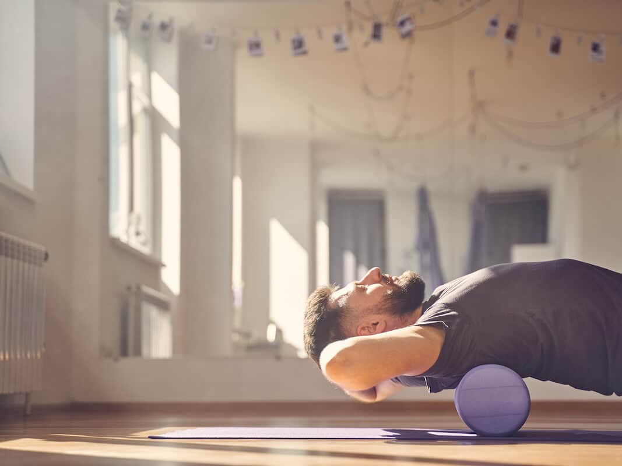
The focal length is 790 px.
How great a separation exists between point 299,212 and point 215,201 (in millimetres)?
525

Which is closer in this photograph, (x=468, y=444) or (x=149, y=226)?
(x=468, y=444)

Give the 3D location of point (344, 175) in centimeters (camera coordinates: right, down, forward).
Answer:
(17, -29, 396)

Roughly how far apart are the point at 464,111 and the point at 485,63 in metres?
0.27

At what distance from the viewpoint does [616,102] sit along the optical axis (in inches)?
151

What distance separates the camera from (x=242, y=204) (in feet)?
13.2

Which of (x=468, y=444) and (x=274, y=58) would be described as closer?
(x=468, y=444)

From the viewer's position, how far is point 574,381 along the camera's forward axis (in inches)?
71.0

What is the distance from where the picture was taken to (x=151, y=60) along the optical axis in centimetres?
440

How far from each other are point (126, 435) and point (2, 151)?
1.88m

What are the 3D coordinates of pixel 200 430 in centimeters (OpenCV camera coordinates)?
(-32, 57, 228)

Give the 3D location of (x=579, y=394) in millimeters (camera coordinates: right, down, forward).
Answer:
(1275, 768, 3713)

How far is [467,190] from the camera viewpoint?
12.9 ft

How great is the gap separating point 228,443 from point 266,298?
6.48ft

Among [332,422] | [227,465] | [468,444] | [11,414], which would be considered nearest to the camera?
[227,465]

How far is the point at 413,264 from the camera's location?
381cm

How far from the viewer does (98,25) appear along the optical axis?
4.11 m

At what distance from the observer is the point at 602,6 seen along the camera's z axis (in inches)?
151

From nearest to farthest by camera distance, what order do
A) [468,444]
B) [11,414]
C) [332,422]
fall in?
[468,444]
[332,422]
[11,414]

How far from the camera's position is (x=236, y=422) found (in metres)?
2.87

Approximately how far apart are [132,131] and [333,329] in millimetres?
2907

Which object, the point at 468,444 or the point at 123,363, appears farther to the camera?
the point at 123,363

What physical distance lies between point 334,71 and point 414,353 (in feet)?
9.16
